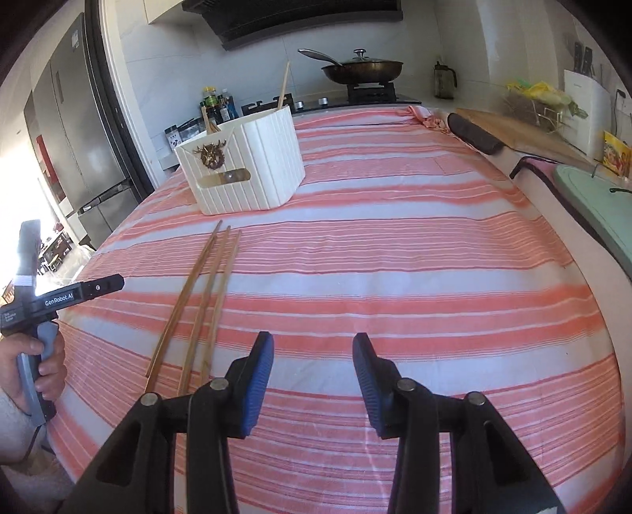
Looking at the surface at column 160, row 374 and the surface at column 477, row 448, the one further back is the surface at column 160, row 374.
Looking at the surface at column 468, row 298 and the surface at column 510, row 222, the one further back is the surface at column 510, row 222.
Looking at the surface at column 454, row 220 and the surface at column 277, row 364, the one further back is the surface at column 454, row 220.
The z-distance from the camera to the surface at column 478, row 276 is 6.8 in.
